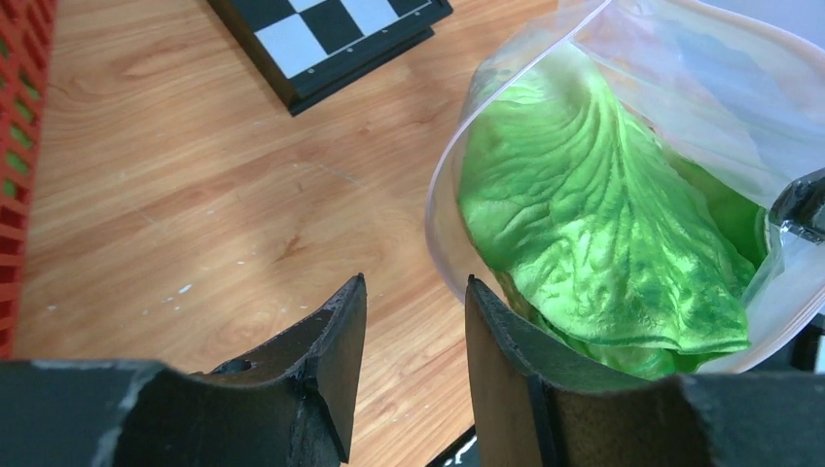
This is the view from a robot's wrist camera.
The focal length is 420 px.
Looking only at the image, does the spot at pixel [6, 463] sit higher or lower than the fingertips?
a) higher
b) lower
b
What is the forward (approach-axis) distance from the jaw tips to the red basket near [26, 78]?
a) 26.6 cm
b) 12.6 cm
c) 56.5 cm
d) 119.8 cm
b
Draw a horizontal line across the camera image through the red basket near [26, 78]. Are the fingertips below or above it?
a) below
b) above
a
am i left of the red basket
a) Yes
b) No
b
